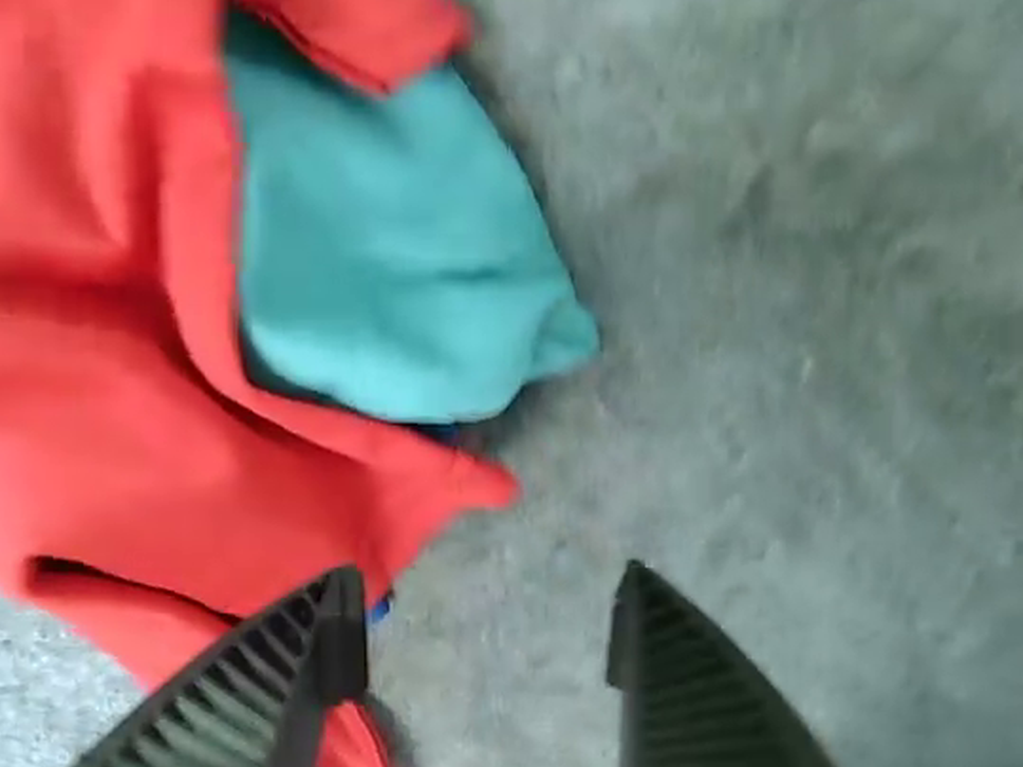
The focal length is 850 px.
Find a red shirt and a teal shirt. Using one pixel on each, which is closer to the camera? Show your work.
Red shirt: at (21, 314), depth ≈ 17.5 cm
Teal shirt: at (382, 276), depth ≈ 20.8 cm
Depths: 17.5 < 20.8
Closer: red shirt
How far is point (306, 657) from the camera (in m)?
0.112
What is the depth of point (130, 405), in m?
0.181
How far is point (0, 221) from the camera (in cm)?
17.3
